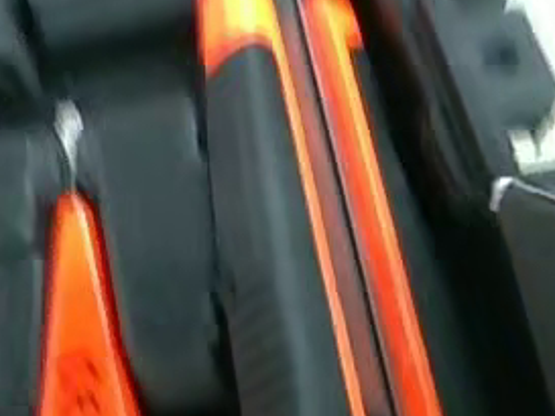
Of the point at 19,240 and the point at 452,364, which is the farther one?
the point at 19,240

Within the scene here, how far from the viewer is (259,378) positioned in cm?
9.7

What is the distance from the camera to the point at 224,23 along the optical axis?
5.14 inches

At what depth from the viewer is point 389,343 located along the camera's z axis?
104 mm

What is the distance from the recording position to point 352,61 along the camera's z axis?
0.426ft

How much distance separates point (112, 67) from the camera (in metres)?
0.152

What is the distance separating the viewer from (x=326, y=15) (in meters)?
0.134

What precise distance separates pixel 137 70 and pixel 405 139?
0.179ft

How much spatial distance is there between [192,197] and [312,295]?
39mm

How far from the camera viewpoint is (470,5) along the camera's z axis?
12.8cm

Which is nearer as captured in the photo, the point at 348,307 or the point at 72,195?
the point at 348,307

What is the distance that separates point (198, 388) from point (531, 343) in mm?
48

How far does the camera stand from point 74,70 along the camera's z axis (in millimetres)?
151

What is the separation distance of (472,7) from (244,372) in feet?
0.222

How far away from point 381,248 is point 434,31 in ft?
0.119

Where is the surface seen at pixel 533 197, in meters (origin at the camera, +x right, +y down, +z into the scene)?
(0.030, -0.001, 0.099)

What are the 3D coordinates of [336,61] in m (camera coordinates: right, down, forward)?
(0.009, -0.023, 0.128)

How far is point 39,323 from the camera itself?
12.6cm

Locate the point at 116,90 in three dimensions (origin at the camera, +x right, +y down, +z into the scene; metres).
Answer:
(-0.030, -0.022, 0.147)

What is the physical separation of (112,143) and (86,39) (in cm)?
2.8
